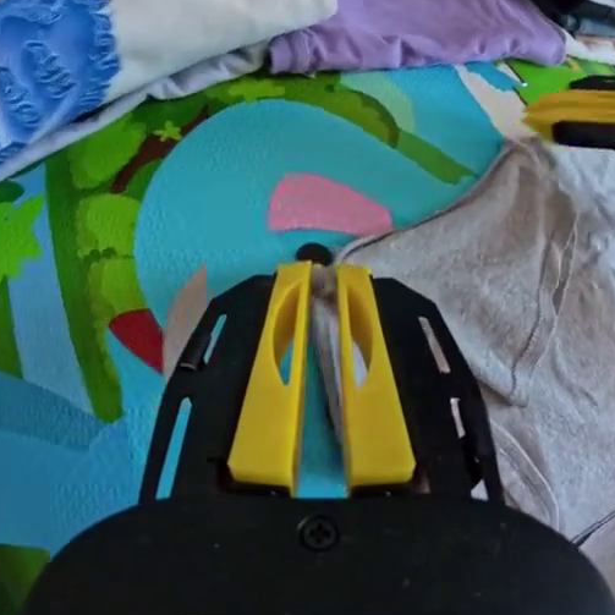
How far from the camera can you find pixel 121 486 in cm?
24.5

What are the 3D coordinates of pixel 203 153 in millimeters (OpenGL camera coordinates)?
(-101, 144, -300)

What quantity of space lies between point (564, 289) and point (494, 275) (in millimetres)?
97

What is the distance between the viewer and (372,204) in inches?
12.29

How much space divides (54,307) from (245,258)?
17.9 cm

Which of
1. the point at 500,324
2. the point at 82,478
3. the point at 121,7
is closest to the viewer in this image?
the point at 121,7

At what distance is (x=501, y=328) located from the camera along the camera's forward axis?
0.30 m

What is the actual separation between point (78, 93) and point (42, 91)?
3.1 cm

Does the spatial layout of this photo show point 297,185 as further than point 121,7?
Yes

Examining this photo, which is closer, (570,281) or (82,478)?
(82,478)

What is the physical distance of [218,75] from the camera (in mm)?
301

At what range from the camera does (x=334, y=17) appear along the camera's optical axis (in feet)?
0.98

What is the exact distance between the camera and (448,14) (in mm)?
341

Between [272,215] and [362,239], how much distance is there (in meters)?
0.08

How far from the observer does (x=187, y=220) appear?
28.8 centimetres

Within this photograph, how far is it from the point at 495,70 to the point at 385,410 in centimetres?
53.7

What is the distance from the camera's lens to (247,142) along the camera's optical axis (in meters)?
0.31

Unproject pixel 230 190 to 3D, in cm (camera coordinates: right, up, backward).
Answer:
(-7.1, 10.5, -29.7)

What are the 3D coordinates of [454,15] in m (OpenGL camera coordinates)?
(0.203, 0.403, -0.341)

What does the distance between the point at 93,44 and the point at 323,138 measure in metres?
0.23

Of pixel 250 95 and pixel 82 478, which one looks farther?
pixel 250 95

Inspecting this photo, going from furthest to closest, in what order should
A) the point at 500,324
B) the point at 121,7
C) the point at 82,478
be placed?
1. the point at 500,324
2. the point at 82,478
3. the point at 121,7

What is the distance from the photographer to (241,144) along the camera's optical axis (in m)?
0.31
